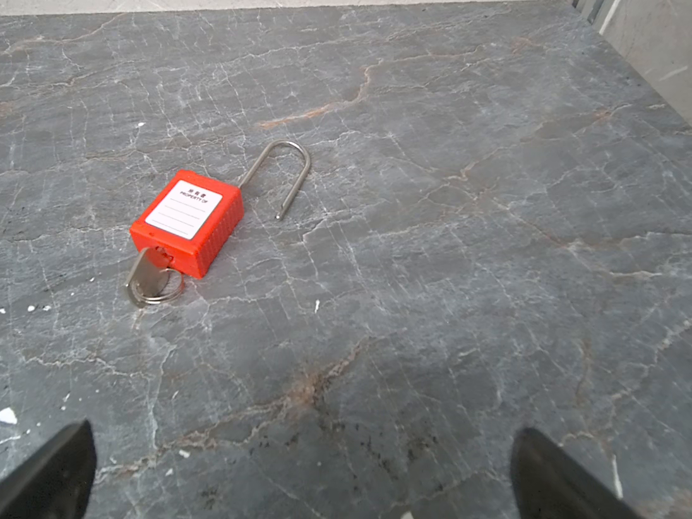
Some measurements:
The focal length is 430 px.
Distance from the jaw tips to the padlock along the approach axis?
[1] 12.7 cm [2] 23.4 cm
[1] 12.7 cm
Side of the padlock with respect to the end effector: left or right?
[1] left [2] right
[1] left
